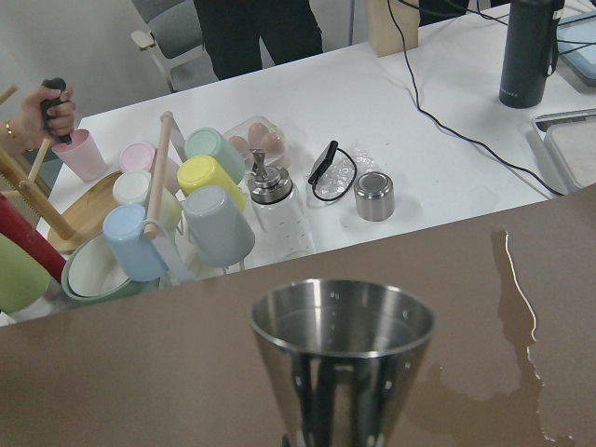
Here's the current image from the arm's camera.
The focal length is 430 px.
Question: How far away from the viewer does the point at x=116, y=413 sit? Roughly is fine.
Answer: From the lens, the point at x=116, y=413 is about 16 in away.

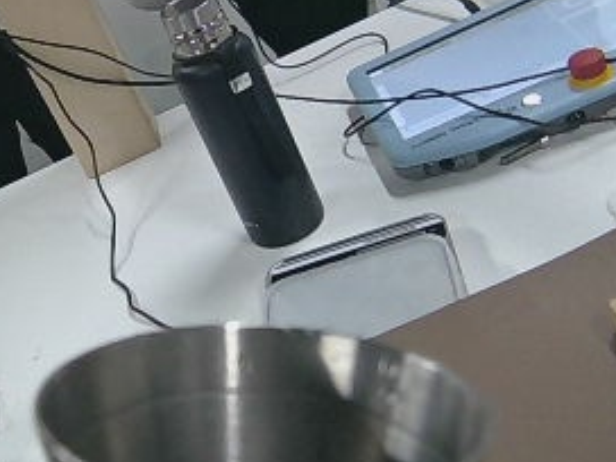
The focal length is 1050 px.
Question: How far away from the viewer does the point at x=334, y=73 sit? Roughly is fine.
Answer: From the lens, the point at x=334, y=73 is about 45 in away.

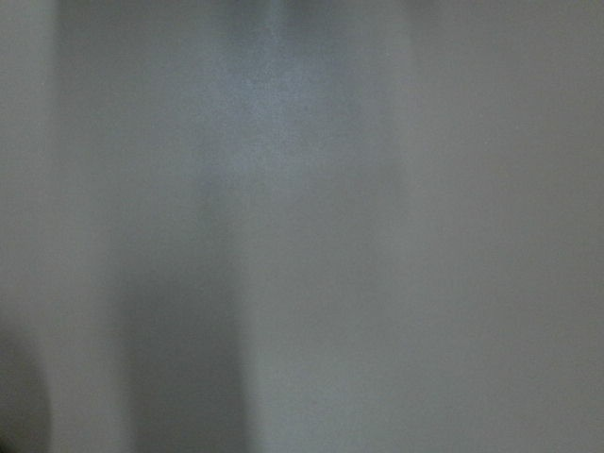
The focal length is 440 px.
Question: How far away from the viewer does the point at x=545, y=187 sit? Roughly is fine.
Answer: From the lens, the point at x=545, y=187 is about 15 in away.

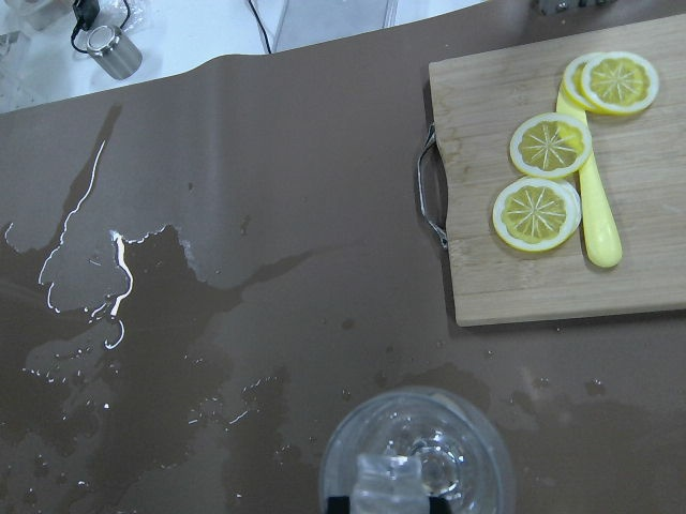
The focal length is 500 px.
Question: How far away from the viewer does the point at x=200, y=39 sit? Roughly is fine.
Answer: From the lens, the point at x=200, y=39 is about 28 in away.

